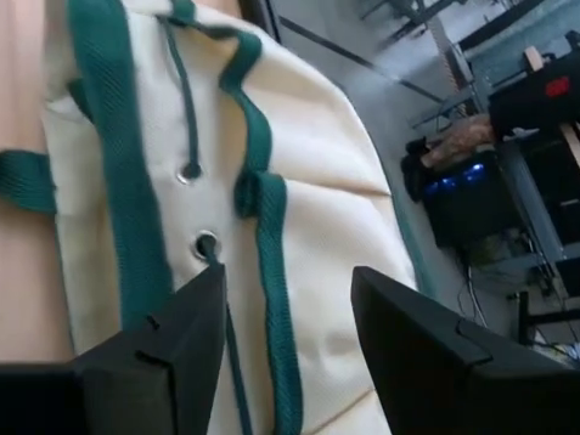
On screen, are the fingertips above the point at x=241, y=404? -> Yes.
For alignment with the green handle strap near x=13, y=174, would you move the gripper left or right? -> It's left for the green handle strap near x=13, y=174.
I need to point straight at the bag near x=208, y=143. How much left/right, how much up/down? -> Approximately 3.1 cm to the left and 2.9 cm up.
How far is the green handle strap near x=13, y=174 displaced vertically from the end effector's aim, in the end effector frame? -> About 1.9 cm up.
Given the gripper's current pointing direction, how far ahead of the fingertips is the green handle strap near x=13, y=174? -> 5.2 cm.
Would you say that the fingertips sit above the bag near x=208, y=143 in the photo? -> No.
